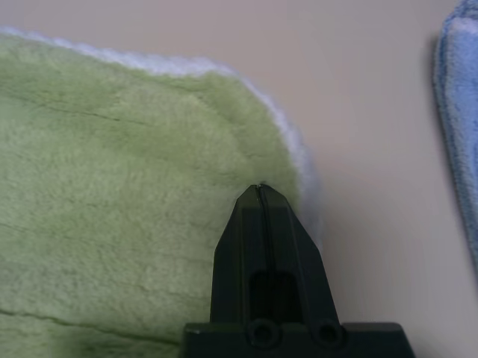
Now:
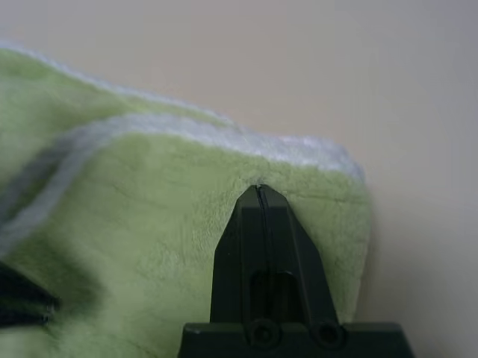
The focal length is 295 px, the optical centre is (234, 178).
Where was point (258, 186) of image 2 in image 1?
moved
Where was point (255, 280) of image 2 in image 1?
on the gripper
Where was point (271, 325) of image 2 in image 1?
on the gripper
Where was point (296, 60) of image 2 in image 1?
out of view
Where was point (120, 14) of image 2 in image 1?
out of view
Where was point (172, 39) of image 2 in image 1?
out of view
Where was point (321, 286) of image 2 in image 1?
on the gripper
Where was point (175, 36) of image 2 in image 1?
out of view
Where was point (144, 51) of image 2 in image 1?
out of view
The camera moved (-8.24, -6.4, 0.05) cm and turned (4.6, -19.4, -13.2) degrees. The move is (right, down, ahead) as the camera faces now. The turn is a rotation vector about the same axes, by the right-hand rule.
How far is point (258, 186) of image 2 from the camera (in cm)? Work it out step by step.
Match in image 1: it moved, so can't triangulate
Depth ≈ 12.4 cm
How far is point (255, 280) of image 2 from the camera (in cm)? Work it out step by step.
Match in image 1: it moves with the camera, so can't triangulate
Depth ≈ 8.2 cm
